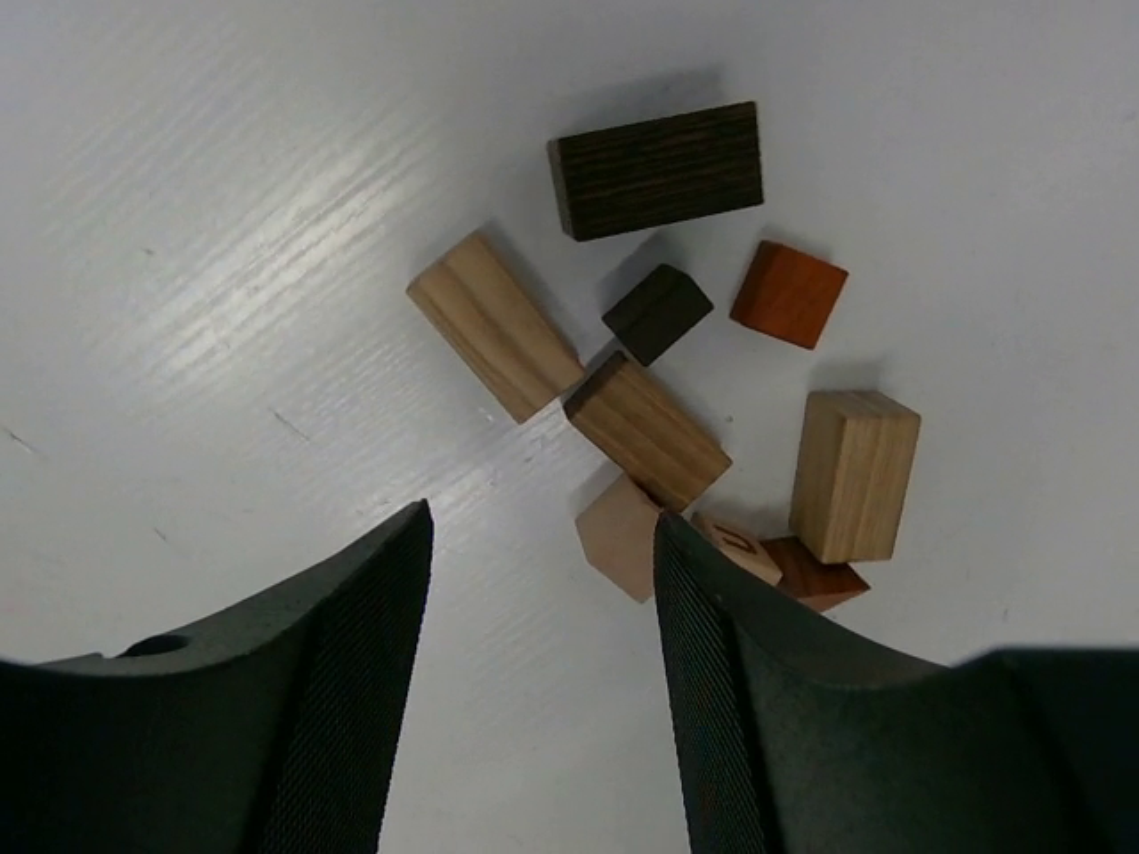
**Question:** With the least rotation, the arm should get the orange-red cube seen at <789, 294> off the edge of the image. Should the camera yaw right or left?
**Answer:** left

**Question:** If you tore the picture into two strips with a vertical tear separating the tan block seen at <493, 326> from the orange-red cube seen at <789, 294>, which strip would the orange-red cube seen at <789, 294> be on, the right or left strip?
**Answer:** right

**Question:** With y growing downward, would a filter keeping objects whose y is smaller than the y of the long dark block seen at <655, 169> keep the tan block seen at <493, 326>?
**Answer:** no

